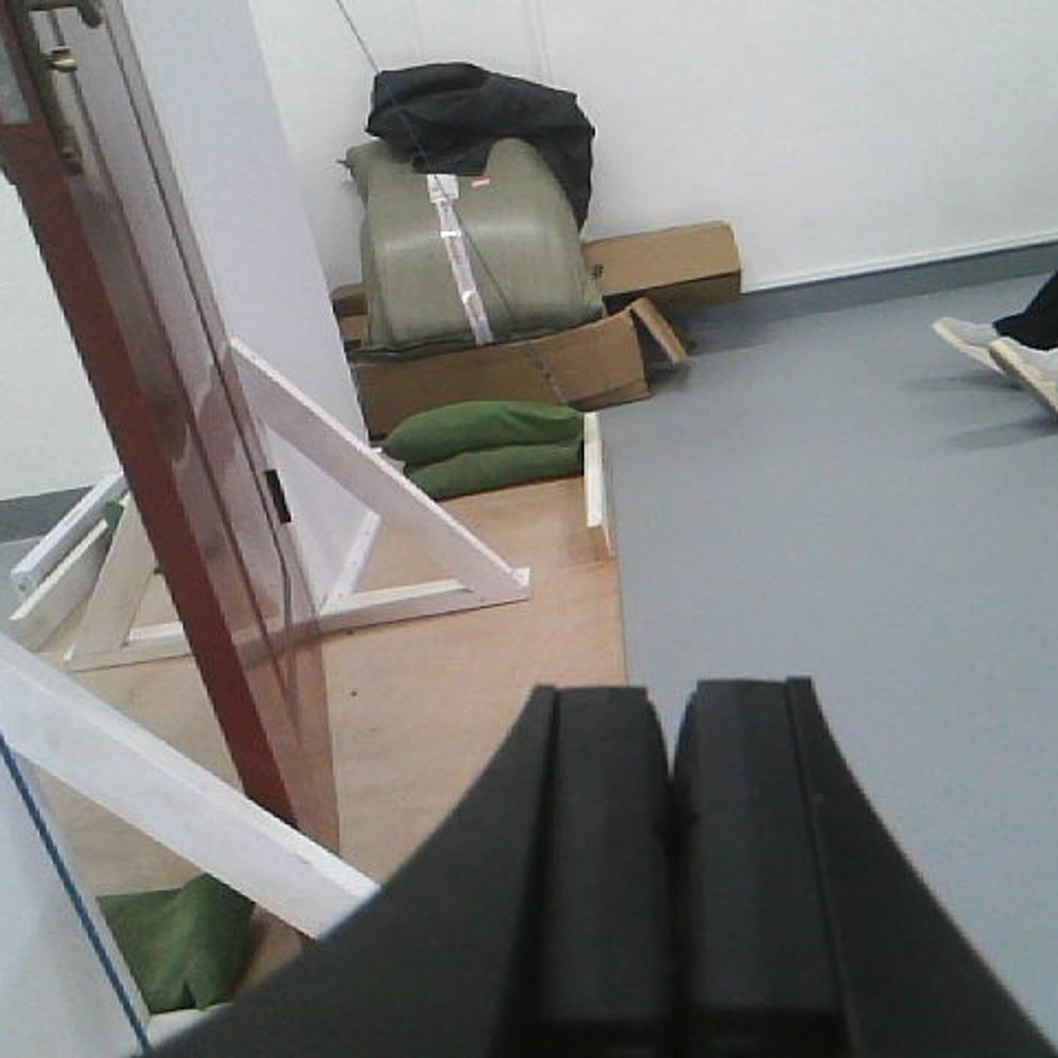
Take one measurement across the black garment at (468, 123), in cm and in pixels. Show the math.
True size ≈ 61.6 cm
Edge pixels: (373, 91), (592, 165)
Size in pixels = sqrt((592 - 373)^2 + (165 - 91)^2) = 231 px
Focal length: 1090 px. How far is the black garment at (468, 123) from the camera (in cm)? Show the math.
Distance from the camera = focal length * true size / size in pixels = 1090 * 61.6 / 231 = 290.7 cm
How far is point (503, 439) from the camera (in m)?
2.511
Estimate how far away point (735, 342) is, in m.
3.360
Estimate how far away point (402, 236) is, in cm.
283.0
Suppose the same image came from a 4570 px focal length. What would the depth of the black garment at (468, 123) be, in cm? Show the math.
Distance from the camera = focal length * true size / size in pixels = 4570 * 61.6 / 231 = 1218.7 cm
